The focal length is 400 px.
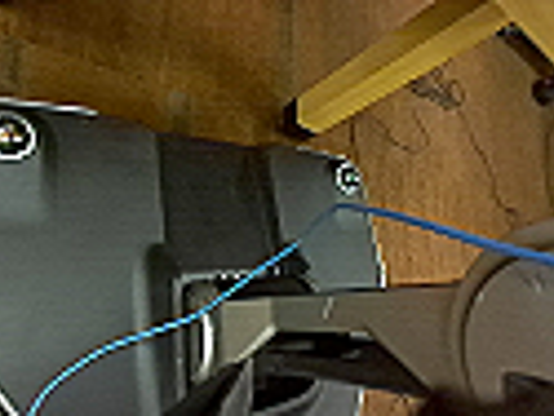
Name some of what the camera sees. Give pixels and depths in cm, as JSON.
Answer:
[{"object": "yellow table leg", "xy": [383, 68], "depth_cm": 79.6}]

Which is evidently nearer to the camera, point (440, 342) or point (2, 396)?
point (440, 342)

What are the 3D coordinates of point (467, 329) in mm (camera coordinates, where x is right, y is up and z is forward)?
(98, -63, 200)

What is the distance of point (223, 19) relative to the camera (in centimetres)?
104.6

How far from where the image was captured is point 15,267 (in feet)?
1.48

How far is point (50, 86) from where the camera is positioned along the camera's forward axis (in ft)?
2.57

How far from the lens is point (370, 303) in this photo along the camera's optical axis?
292mm

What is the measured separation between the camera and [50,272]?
1.533ft

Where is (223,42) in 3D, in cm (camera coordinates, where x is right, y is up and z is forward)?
(-13.2, 42.1, 103.1)

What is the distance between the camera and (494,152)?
1.79 m

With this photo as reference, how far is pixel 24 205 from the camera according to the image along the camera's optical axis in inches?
18.70

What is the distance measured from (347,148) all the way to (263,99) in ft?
1.03

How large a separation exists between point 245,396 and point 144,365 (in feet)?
1.30

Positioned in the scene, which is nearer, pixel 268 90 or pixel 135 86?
pixel 135 86

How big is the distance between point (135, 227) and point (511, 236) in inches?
17.66

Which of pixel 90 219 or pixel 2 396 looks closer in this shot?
pixel 2 396

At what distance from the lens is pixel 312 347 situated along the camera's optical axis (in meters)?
0.45

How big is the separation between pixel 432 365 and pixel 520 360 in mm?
71
